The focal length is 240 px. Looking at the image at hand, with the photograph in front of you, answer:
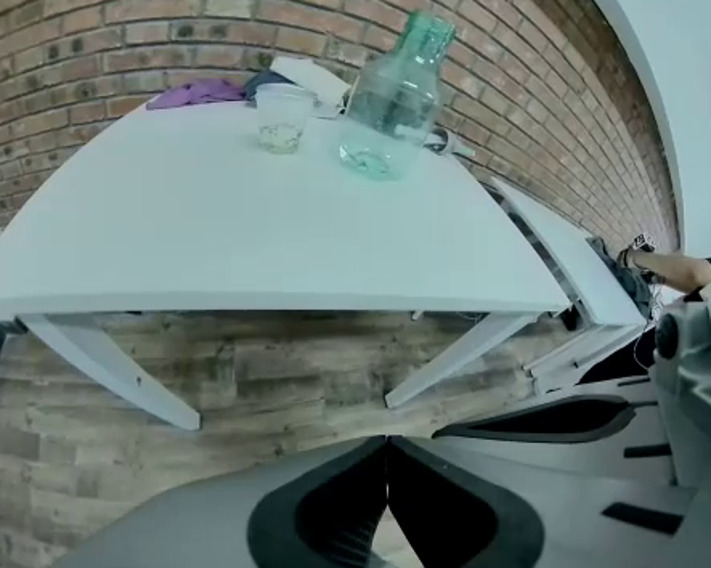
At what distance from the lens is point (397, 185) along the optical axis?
1.208ft

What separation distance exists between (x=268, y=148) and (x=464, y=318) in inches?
52.93

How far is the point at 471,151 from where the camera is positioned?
21.55 inches

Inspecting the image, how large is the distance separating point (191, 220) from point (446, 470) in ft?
0.873

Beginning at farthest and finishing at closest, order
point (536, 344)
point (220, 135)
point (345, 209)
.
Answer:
point (536, 344) → point (220, 135) → point (345, 209)

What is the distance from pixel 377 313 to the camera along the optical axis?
3.840 ft

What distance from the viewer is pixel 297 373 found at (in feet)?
2.867

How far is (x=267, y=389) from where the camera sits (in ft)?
2.628

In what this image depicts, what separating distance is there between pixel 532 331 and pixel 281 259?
189.1cm

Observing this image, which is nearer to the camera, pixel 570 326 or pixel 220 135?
pixel 220 135

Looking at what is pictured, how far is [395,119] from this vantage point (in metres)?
0.293

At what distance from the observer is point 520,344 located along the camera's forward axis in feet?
4.448

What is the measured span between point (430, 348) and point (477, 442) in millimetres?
1121

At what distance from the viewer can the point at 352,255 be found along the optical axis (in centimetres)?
23.7

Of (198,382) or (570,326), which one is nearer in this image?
(198,382)

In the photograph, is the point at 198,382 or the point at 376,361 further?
the point at 376,361

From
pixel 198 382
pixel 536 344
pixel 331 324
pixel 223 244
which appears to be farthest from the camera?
pixel 536 344

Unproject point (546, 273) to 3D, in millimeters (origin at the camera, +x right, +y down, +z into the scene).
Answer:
(354, -30, 378)

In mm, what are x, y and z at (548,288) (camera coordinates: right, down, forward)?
(331, -3, 347)

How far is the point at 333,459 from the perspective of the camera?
0.229ft

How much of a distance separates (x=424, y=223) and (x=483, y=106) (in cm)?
59.8

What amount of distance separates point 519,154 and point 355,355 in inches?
39.61

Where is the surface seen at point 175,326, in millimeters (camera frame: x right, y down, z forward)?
(-711, 146, 845)
